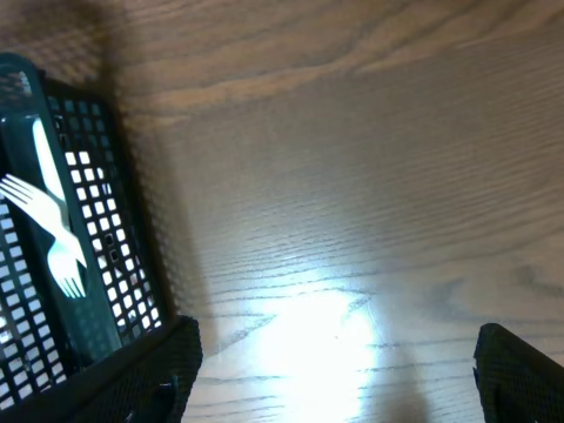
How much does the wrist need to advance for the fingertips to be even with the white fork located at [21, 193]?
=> About 21.7 cm.
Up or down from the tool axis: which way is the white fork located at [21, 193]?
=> Shift down.
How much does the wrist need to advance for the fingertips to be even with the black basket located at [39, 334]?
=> About 17.8 cm.
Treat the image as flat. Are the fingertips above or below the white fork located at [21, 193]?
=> The fingertips appear below the white fork located at [21, 193] in the image.
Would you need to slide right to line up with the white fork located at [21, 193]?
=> No.
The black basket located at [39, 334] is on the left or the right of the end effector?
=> For the black basket located at [39, 334], it's left.
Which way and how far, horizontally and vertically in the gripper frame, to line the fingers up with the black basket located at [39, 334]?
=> It's 25.7 cm left and 16.2 cm down.
